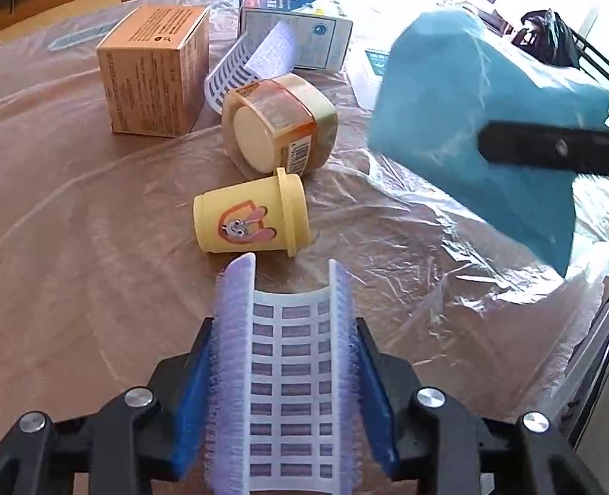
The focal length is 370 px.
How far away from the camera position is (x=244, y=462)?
78 mm

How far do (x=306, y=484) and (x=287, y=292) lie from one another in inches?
3.24

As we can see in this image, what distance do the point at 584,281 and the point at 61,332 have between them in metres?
0.28

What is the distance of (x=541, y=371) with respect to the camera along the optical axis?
5.80 inches

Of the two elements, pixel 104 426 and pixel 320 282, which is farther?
pixel 320 282

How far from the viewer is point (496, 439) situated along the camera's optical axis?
70mm

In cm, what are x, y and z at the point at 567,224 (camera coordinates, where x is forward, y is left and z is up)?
(13.4, -12.0, 1.0)

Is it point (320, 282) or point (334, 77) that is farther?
point (334, 77)

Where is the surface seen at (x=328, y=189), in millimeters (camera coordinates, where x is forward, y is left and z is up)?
(183, -12, 30)

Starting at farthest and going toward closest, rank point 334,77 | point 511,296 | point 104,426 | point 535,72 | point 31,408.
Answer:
point 334,77 > point 511,296 > point 535,72 > point 31,408 > point 104,426

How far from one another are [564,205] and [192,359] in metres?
0.16

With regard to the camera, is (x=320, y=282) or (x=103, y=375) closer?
(x=103, y=375)

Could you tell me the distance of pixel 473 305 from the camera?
0.16 m

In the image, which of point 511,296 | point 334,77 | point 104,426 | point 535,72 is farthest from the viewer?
point 334,77

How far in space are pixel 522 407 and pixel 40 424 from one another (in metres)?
0.18

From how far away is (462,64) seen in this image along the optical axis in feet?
0.47

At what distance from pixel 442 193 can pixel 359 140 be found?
0.06 meters

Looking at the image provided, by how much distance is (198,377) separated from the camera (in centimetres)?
8.5

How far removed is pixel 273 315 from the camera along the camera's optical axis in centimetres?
10.3

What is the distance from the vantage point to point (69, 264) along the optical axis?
13.6 cm

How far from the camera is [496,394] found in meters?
0.14

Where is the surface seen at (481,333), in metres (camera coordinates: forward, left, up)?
(0.155, -0.084, -0.040)

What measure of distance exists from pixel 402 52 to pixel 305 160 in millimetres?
76
